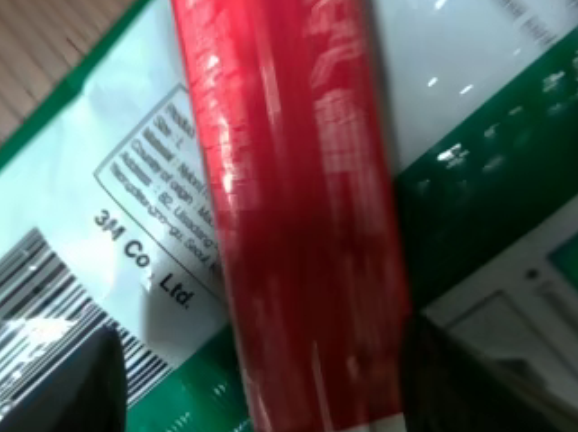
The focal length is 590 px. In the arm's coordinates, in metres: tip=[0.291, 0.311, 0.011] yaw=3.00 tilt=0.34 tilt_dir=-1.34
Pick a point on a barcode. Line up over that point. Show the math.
Barcode: pixel (24, 315)
Going straight down, the gripper lands at: (247, 371)
Error right in the image ≈ -0.043 m
Error up in the image ≈ 0.004 m
Image right, in the arm's axes = (cos(yaw), sin(yaw)) = (cos(3.00), sin(3.00)) = (-0.990, 0.141)
Image up, in the arm's axes = (-sin(yaw), cos(yaw)) = (-0.141, -0.990)
Move = error right × image right + error up × image up = -0.043 × (-0.990, 0.141) + 0.004 × (-0.141, -0.990) = (0.042, -0.010) m
Goal = tip + move = (0.291, 0.311) + (0.042, -0.010) = (0.333, 0.301) m
Distance to move = √(0.042² + (-0.010)²) = 0.043 m
Lined up already (within 0.02 m)? 0.043 ≥ 0.02, so no
